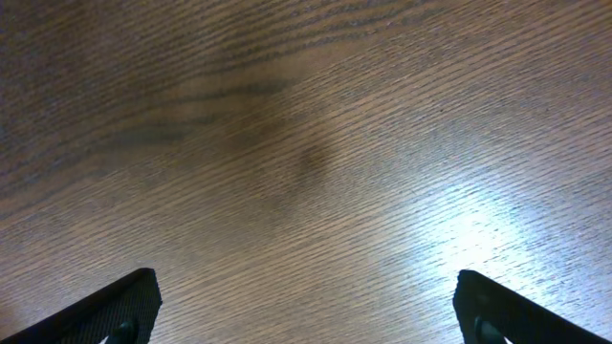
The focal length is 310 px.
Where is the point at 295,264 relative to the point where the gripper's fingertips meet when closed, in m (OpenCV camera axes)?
(-0.004, 0.013, 0.065)

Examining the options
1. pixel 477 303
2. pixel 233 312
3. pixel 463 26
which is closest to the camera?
pixel 477 303

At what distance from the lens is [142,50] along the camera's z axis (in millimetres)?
140

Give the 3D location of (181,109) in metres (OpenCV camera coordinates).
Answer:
(-0.057, -0.029, 0.145)

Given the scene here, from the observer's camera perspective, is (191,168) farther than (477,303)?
Yes

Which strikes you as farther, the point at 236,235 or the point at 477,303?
the point at 236,235

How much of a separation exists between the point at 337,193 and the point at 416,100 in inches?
2.25

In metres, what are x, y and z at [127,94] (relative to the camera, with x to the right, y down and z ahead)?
(-0.082, -0.036, 0.144)

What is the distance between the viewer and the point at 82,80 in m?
0.14

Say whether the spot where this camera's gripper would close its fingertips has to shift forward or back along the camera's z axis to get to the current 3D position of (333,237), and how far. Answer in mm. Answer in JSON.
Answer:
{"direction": "forward", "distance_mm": 62}

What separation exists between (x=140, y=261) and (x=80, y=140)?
0.219ft

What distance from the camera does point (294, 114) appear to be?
14.5 cm

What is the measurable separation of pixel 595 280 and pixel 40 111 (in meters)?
0.29

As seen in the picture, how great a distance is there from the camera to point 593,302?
0.530 feet

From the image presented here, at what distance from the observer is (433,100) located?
0.14 meters

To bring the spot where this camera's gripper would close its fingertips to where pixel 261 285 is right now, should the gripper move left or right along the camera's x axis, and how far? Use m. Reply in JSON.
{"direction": "left", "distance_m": 0.022}

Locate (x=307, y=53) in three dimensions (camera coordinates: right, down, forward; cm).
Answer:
(0.2, -5.3, 14.0)

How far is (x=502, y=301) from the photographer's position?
0.239 ft

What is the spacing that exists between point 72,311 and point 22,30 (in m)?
0.14

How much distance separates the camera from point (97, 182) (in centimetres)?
15.3

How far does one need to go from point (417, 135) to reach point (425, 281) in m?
0.08

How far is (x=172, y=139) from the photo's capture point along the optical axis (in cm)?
14.8

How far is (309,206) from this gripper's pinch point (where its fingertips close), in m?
0.06

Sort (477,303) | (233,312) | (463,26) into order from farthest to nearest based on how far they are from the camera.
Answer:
(233,312), (463,26), (477,303)

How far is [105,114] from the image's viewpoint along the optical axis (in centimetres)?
14.6

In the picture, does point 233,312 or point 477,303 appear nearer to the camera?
point 477,303

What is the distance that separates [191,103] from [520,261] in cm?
18.2
